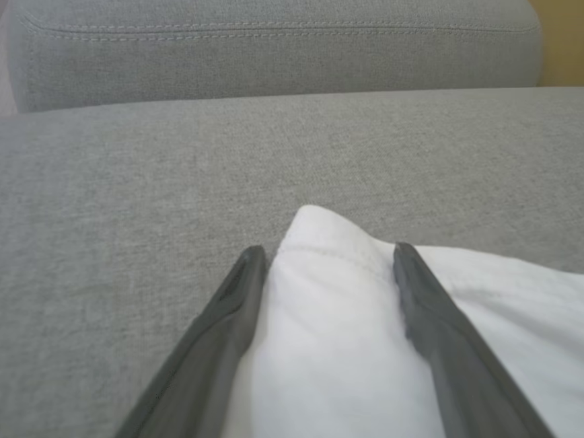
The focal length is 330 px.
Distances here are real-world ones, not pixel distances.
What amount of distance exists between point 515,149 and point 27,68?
0.34m

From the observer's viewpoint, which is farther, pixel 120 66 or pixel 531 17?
pixel 531 17

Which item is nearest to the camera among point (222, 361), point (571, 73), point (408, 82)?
point (222, 361)

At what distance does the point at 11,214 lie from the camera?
109 mm

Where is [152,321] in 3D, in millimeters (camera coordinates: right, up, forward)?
(-36, -27, 88)

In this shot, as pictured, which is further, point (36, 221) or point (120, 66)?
point (120, 66)

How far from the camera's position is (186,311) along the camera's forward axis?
0.293 ft

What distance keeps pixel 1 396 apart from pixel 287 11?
0.29 metres

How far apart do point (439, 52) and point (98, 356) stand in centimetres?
35.5

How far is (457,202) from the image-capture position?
0.12m

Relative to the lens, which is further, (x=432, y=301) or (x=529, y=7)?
(x=529, y=7)

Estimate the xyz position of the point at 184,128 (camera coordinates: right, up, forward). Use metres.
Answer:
(-0.047, 0.040, 0.152)

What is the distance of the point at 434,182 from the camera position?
12.9 cm

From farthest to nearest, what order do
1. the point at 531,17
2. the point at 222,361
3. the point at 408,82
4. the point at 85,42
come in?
1. the point at 531,17
2. the point at 408,82
3. the point at 85,42
4. the point at 222,361

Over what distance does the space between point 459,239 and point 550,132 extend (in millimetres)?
111

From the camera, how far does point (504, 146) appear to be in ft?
0.48

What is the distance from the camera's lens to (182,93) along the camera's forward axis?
0.894 ft

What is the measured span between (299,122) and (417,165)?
0.209 feet

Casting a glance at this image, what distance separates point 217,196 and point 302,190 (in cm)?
2.9

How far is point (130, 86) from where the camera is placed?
0.859 ft

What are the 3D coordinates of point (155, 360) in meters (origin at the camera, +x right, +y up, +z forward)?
(-0.033, -0.035, 0.083)

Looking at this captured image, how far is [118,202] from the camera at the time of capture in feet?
0.37

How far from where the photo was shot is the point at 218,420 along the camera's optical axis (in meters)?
0.07
